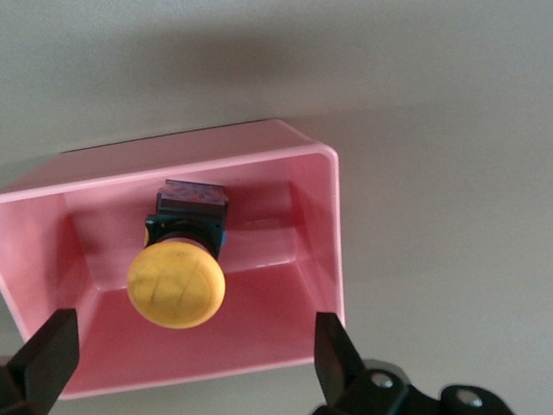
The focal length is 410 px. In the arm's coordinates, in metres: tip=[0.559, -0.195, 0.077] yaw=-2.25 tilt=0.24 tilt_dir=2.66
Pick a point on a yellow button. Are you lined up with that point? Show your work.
Yellow button: pixel (174, 276)
Going straight down, the gripper lands at: (200, 321)
Error right in the image ~ -0.009 m
Error up in the image ~ 0.022 m
Image right, in the arm's axes = (cos(yaw), sin(yaw)) = (cos(-2.25), sin(-2.25)) = (-0.628, -0.778)
Image up, in the arm's axes = (-sin(yaw), cos(yaw)) = (0.778, -0.628)
Move = error right * image right + error up * image up = -0.009 * (-0.628, -0.778) + 0.022 * (0.778, -0.628) = (0.023, -0.007) m
Target = tip + move = (0.559, -0.195) + (0.023, -0.007) = (0.582, -0.202) m
Length of the move = sqrt(0.023**2 + (-0.007)**2) = 0.024 m
Lined up (within 0.02 m)? 0.024 >= 0.02, so no
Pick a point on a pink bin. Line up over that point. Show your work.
Pink bin: pixel (58, 235)
Going straight down, the gripper lands at: (200, 321)
Error right in the image ~ -0.075 m
Error up in the image ~ 0.009 m
Image right, in the arm's axes = (cos(yaw), sin(yaw)) = (cos(-2.25), sin(-2.25)) = (-0.628, -0.778)
Image up, in the arm's axes = (-sin(yaw), cos(yaw)) = (0.778, -0.628)
Move = error right * image right + error up * image up = -0.075 * (-0.628, -0.778) + 0.009 * (0.778, -0.628) = (0.054, 0.053) m
Target = tip + move = (0.559, -0.195) + (0.054, 0.053) = (0.613, -0.142) m
Length of the move = sqrt(0.054**2 + 0.053**2) = 0.076 m
Lined up already (within 0.02 m)? 0.076 >= 0.02, so no
